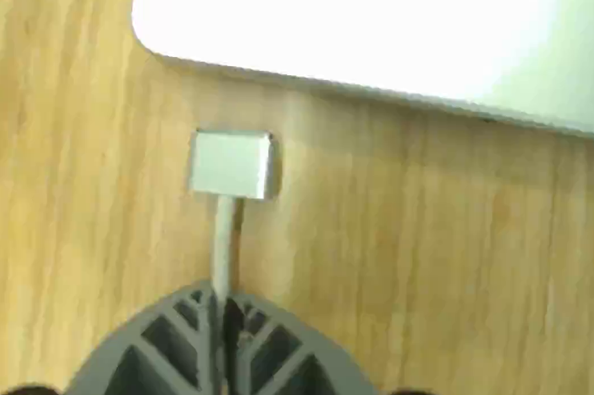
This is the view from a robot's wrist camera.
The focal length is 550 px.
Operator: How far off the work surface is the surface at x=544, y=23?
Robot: About 1.6 centimetres
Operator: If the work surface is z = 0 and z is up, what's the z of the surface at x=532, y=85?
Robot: About 1.6 centimetres
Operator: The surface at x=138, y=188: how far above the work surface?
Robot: About 0.0 centimetres
